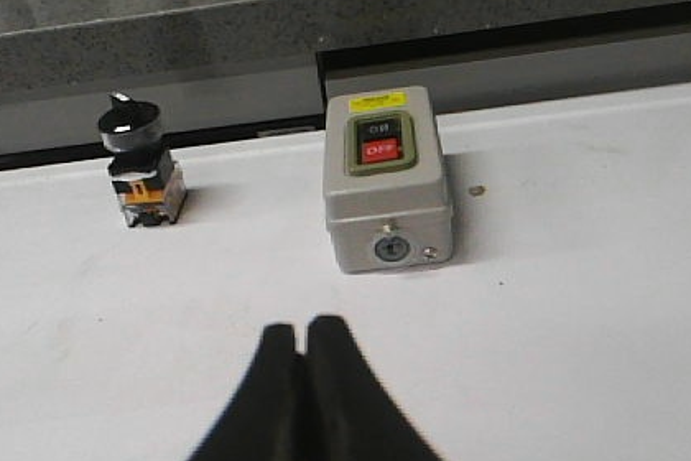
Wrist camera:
the grey switch box, width
Answer:
5.8 cm, roughly.
Could you figure out which of the black-capped switch and the grey switch box is farther away?
Answer:
The black-capped switch is further.
